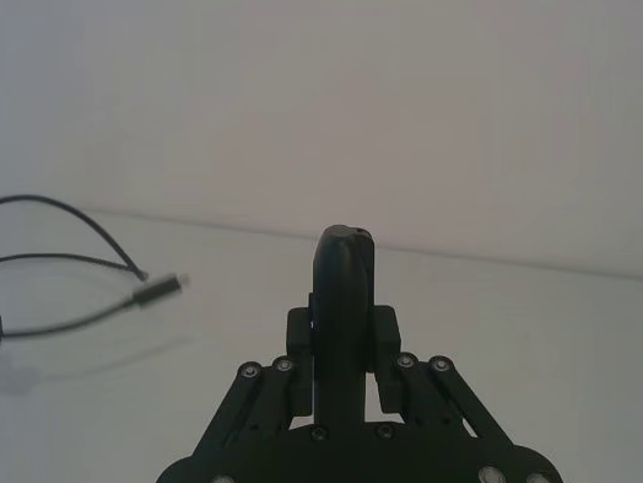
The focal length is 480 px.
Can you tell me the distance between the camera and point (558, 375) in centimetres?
35.9

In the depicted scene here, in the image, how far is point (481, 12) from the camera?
1.384ft

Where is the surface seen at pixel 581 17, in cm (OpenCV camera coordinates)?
(22.1, -19.1, 40.4)

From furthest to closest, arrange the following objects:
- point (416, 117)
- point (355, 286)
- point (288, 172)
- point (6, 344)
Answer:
point (288, 172) > point (416, 117) > point (6, 344) > point (355, 286)

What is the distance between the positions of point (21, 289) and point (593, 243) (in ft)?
1.855

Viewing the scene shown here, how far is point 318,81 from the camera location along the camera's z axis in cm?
49.1

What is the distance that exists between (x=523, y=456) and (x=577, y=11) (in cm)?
41.9

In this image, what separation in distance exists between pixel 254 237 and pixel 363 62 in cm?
22.1

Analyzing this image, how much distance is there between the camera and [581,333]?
0.401 m

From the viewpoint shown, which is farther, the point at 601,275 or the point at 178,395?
the point at 601,275

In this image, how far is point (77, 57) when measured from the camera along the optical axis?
552 millimetres

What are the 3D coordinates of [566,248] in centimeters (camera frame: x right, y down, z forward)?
(25.6, 0.8, 50.1)

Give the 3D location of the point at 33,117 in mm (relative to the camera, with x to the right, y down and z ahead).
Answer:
(-367, -158, 609)

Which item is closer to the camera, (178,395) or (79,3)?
(178,395)

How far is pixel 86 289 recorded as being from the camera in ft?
1.492

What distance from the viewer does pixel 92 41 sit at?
537mm

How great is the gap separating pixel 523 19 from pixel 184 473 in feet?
1.465

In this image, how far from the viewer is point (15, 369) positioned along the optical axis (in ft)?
1.166

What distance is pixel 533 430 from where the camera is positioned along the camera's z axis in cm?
31.5

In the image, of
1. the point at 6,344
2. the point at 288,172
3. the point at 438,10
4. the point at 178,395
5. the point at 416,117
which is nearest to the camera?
the point at 178,395

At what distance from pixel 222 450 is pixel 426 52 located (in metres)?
0.426

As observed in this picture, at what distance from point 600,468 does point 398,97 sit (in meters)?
0.349

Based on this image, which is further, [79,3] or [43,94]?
[43,94]
